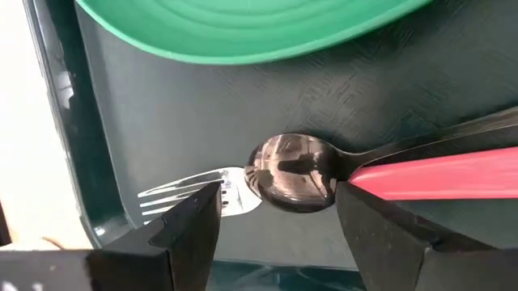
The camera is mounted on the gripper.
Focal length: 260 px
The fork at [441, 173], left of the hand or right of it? Right.
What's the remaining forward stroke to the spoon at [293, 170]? 1.0 cm.
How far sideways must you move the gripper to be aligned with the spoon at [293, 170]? 0.4 cm to the right.
